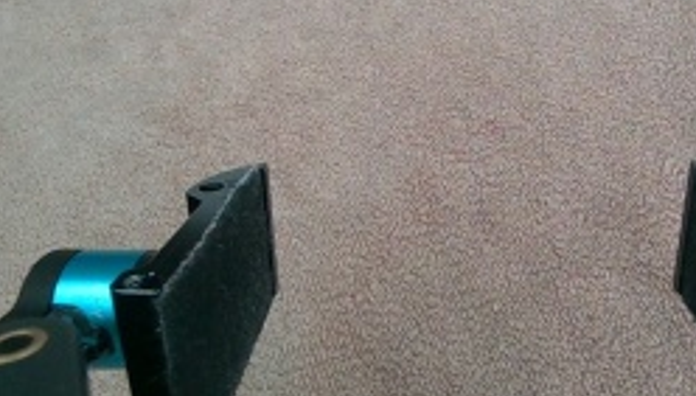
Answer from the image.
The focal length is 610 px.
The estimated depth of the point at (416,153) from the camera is 217 mm.
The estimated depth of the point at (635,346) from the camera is 170 mm.
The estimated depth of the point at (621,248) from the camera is 186 mm.
